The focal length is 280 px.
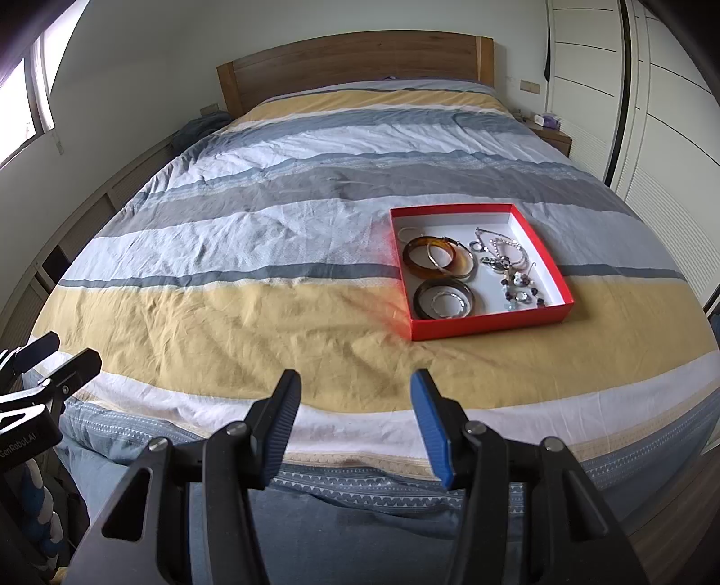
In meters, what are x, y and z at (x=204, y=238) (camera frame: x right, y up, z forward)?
(-0.294, 0.127, 0.471)

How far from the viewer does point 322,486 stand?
188 millimetres

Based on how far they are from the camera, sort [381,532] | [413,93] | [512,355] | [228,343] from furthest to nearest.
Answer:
[413,93], [228,343], [512,355], [381,532]

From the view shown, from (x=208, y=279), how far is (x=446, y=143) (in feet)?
2.31

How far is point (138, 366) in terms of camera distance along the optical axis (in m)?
0.29

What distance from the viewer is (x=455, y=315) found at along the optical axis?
303 mm

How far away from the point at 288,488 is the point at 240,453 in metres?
0.16

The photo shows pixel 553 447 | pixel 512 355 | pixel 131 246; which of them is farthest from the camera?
pixel 131 246

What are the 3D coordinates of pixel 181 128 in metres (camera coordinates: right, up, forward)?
(-1.362, 1.363, 1.503)

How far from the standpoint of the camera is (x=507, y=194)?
0.46 meters

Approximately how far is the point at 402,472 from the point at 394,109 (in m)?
1.33

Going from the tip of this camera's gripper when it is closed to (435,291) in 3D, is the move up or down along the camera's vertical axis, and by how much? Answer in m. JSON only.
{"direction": "up", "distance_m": 0.051}

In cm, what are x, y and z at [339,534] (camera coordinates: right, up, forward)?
(-1.2, -16.8, 14.9)

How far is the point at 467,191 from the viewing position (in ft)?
1.53

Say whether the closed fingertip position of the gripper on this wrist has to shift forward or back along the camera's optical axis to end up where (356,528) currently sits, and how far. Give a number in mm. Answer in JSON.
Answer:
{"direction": "forward", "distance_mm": 26}

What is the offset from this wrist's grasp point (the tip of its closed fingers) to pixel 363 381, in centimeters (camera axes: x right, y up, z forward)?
(0.6, -4.0, 13.2)

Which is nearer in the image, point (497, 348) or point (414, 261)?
point (497, 348)

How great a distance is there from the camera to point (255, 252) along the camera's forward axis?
0.41 m

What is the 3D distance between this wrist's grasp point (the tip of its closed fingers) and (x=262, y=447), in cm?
6.7

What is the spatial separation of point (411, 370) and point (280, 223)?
1.109 feet

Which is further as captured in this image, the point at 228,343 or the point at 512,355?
the point at 228,343

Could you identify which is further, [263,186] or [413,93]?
[413,93]

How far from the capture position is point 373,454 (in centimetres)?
20.7

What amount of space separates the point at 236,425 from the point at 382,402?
0.19 meters

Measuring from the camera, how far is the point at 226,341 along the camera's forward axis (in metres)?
0.30

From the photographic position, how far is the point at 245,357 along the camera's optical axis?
28.9 cm

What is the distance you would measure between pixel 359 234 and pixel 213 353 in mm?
264
